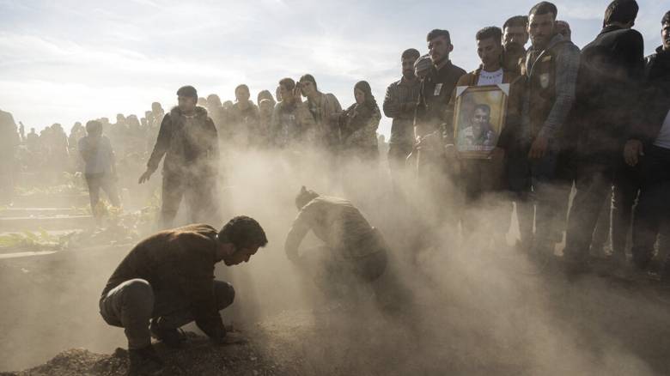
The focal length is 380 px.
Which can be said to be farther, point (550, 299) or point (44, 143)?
point (44, 143)

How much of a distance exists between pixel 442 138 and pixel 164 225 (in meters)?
4.25

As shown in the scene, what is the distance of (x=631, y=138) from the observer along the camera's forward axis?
11.4ft

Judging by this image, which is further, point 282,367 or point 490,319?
point 490,319

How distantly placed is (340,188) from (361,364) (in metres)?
3.91

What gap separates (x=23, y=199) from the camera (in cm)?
1160

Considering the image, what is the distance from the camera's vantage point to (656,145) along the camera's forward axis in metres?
3.53

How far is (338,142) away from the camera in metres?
6.56

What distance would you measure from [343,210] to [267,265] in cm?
228

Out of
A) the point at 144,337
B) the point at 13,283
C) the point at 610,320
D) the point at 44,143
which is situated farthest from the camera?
the point at 44,143

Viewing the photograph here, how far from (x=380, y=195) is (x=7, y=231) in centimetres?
731

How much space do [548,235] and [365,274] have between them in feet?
5.97

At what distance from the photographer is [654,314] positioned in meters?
3.20

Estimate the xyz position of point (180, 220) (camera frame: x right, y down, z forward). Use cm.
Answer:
(-269, 56, 670)

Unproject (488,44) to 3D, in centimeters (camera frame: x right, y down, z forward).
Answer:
(156, -146, 391)

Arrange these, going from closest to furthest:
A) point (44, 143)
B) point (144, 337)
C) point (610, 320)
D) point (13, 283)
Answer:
point (144, 337) < point (610, 320) < point (13, 283) < point (44, 143)

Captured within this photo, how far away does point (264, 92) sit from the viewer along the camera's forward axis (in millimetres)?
8141

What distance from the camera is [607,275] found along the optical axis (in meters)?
3.72

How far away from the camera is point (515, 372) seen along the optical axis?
283 centimetres

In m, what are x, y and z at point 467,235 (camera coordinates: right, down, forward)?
(1.51, 0.54, 4.39)

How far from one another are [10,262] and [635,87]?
7.30m

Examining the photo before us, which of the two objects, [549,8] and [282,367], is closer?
[282,367]

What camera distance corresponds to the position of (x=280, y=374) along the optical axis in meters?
2.78
